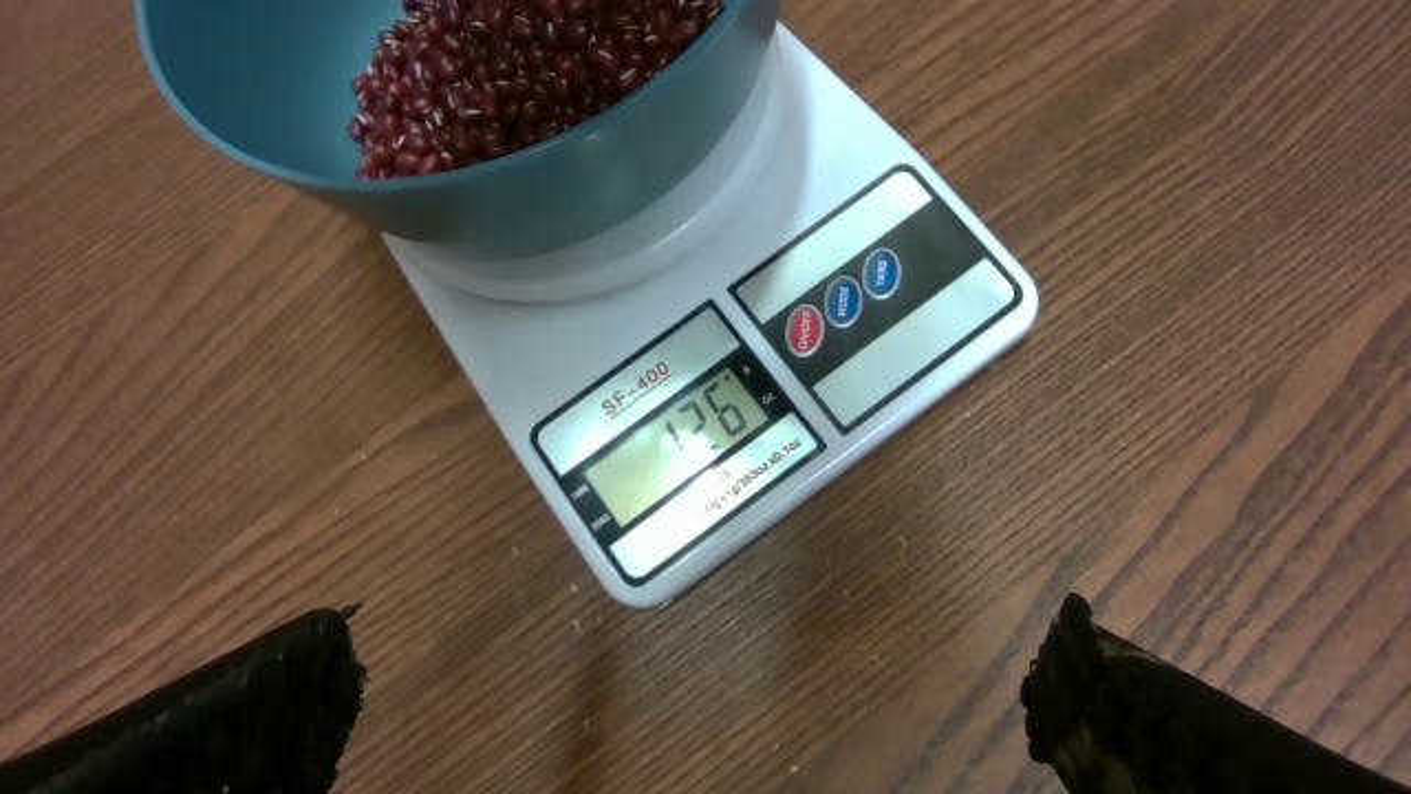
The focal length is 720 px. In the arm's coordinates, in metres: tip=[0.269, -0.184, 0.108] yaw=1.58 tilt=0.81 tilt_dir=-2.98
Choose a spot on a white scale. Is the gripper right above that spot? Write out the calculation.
White scale: at (497, 331)
Where the gripper would land: (768, 654)
Error right in the image: about -0.080 m
Error up in the image: about 0.094 m
Image right, in the arm's axes = (cos(yaw), sin(yaw)) = (cos(1.58), sin(1.58)) = (-0.009, 1.000)
Image up, in the arm's axes = (-sin(yaw), cos(yaw)) = (-1.000, -0.009)
Move = error right * image right + error up * image up = -0.080 * (-0.009, 1.000) + 0.094 * (-1.000, -0.009) = (-0.093, -0.081) m
Goal = tip + move = (0.269, -0.184) + (-0.093, -0.081) = (0.176, -0.265) m
Length of the move = sqrt((-0.093)^2 + (-0.081)^2) = 0.123 m
Lined up (within 0.02 m)? 0.123 >= 0.02, so no
